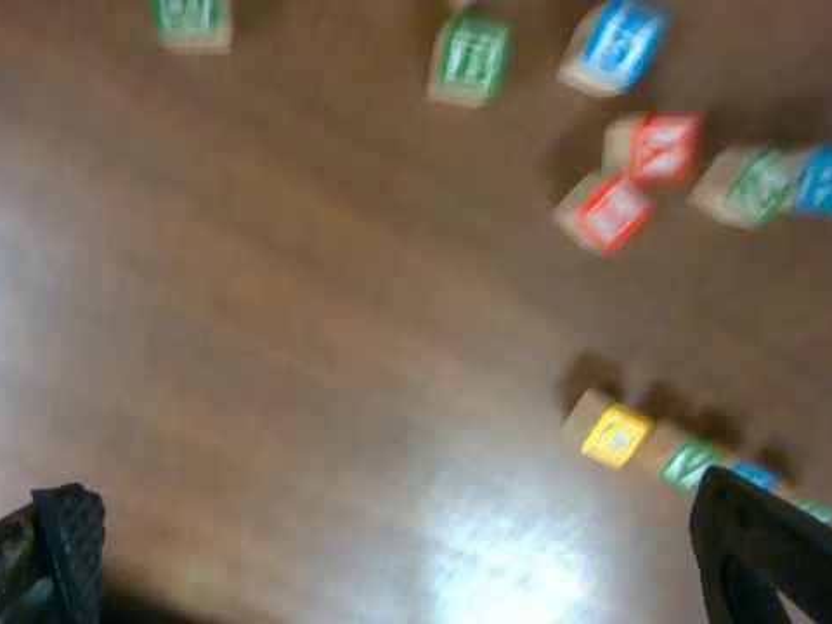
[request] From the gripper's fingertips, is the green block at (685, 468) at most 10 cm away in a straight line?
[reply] no
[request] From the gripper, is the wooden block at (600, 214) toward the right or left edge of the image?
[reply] right
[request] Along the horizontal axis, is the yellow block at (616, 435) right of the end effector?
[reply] yes
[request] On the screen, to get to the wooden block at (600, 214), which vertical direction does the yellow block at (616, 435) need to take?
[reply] up
